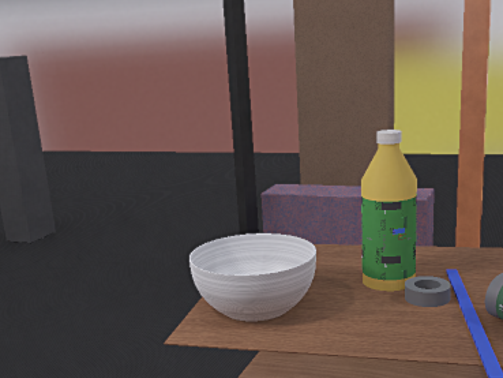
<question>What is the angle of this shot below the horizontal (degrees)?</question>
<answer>13°</answer>
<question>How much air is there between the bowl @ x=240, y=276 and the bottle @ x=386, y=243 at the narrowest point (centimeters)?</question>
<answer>7.7 centimetres</answer>
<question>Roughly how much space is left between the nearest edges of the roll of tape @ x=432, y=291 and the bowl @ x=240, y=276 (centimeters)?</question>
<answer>11.5 centimetres</answer>
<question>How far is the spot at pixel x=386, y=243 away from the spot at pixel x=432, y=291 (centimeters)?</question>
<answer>8.4 centimetres</answer>
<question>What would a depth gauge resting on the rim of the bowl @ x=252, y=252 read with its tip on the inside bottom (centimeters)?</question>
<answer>6.8 centimetres</answer>
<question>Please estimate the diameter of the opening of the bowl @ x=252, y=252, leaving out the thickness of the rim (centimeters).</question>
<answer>15.5 centimetres</answer>
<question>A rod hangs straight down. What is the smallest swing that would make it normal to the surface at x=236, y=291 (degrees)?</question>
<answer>81°</answer>
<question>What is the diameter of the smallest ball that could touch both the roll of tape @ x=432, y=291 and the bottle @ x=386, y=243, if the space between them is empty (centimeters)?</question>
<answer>1.1 centimetres</answer>
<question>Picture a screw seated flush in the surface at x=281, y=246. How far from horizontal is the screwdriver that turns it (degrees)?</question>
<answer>6°</answer>
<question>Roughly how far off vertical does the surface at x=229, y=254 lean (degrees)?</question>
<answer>11°</answer>
